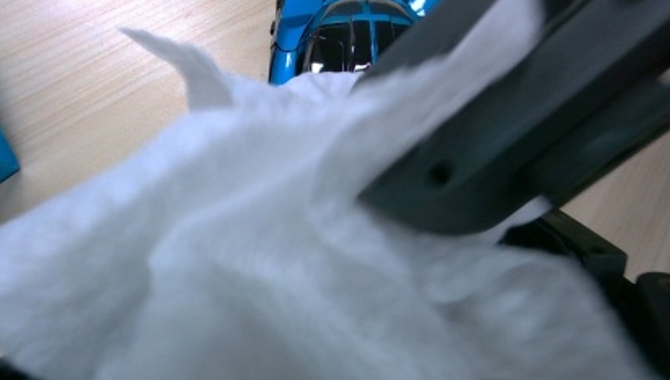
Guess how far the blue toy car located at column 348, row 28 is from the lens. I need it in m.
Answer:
0.105 m.
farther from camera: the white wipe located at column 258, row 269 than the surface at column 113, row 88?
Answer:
Nope.
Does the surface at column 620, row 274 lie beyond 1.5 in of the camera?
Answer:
Yep.
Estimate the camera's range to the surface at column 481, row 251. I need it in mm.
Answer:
52 mm.
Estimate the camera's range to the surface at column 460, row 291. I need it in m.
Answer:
0.051 m.
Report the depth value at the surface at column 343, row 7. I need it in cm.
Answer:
12.1 cm.
